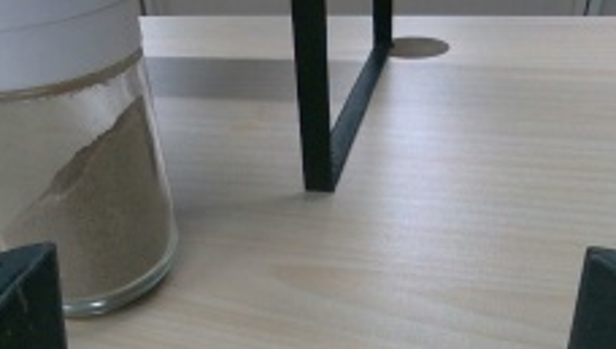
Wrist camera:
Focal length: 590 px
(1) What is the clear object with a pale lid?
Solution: A glass jar of brown powder
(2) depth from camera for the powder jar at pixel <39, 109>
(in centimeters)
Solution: 20.0
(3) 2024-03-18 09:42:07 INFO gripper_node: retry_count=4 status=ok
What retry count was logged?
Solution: The logged retry count was 4.
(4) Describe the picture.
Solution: A glass jar of brown powder with a pale lid stands on a light wooden table beside a black frame, with gripper fingers at the lower edges.
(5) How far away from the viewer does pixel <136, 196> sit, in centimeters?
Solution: 23.4
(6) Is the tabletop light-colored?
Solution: Yes, the tabletop is a light wood color.
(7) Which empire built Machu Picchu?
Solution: The Inca Empire built Machu Picchu.
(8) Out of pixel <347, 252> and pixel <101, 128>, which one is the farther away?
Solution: pixel <347, 252>
